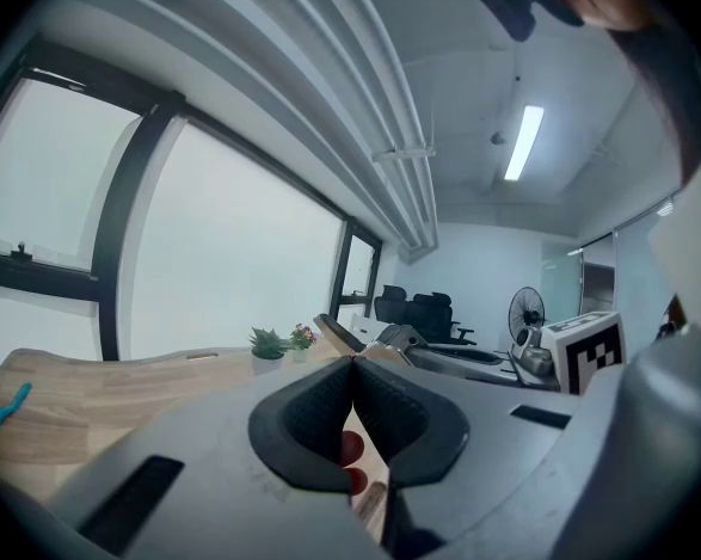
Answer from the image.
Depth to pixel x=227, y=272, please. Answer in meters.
The depth is 0.924 meters.
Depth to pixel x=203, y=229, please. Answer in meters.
The depth is 0.763 meters.
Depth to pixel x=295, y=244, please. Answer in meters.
The depth is 1.342 meters.
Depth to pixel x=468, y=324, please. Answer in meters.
The depth is 2.648 meters.
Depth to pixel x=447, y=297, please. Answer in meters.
The depth is 2.137 meters.
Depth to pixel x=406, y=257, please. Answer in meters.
The depth is 3.233 meters.
